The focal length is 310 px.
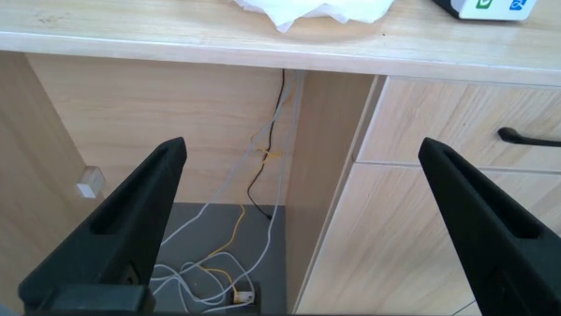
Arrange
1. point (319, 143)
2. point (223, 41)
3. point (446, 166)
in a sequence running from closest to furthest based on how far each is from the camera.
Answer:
point (446, 166), point (223, 41), point (319, 143)

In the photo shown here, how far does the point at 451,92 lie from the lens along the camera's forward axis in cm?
31.4

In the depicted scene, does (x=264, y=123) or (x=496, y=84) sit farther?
(x=264, y=123)

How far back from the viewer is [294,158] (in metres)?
1.00

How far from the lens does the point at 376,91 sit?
0.32 m

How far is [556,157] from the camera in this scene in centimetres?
38.5

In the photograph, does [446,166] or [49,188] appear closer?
[446,166]

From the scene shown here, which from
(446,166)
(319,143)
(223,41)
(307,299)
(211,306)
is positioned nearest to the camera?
(446,166)

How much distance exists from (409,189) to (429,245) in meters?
0.18

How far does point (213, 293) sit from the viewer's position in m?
1.05

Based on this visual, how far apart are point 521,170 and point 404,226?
0.589 feet

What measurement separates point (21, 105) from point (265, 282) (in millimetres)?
889

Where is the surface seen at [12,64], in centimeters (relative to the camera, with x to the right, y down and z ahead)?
(-67.3, -23.6, 78.3)

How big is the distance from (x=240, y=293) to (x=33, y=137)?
2.533 feet

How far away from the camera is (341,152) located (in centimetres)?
43.9

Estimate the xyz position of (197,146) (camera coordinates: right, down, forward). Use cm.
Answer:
(-27.9, -3.6, 104.5)

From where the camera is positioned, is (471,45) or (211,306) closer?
(471,45)

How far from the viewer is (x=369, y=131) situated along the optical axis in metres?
0.35

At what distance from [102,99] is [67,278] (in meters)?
0.99

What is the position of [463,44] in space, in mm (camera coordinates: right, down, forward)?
(193, -120, 327)

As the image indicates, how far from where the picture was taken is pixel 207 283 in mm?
1069

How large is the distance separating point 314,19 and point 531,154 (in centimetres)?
31.3

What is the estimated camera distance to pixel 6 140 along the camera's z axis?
0.77 meters
